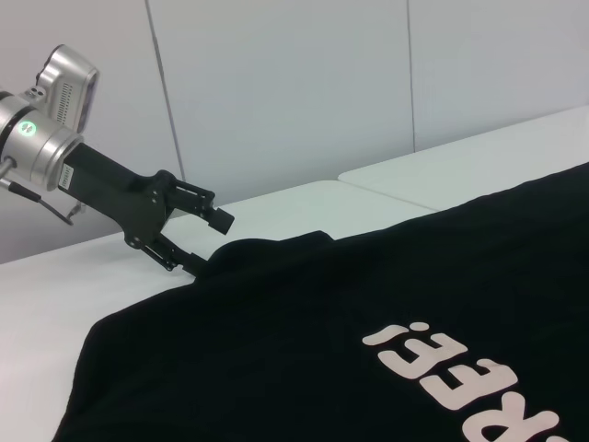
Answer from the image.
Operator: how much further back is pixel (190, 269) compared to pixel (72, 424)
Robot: 21.1 cm, approximately.
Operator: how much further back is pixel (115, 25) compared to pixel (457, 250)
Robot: 20.5 cm, approximately.
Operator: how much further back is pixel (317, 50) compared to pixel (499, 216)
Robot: 25.5 cm, approximately.
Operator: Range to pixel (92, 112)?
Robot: It's roughly 75.0 cm from the lens.
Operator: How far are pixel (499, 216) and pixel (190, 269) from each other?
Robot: It's about 32.8 cm.
